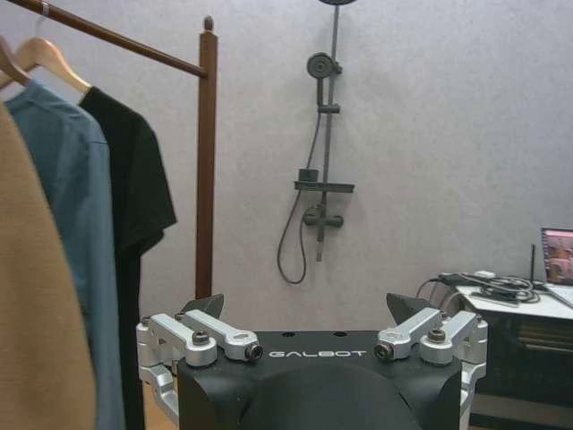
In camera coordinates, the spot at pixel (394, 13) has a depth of 158 cm.
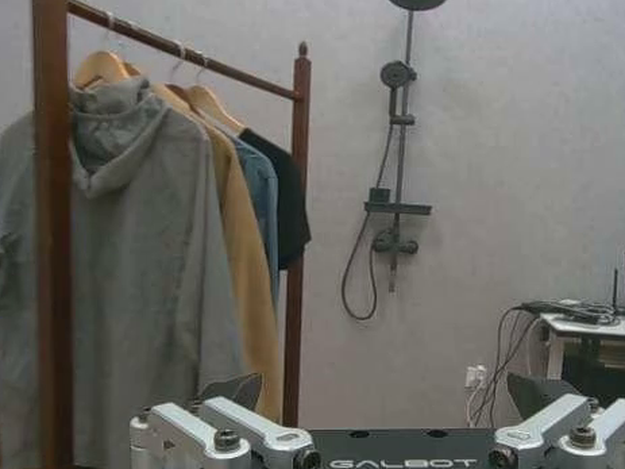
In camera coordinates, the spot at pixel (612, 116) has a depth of 209 cm.
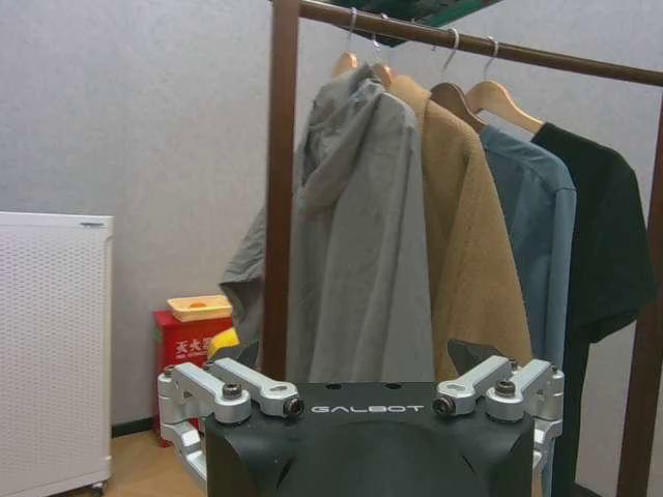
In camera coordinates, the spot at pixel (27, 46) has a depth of 155 cm.
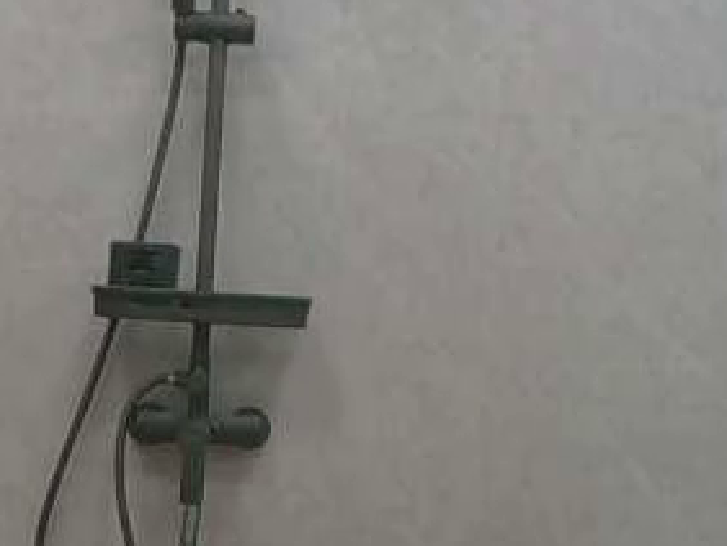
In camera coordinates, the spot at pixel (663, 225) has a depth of 146 cm.
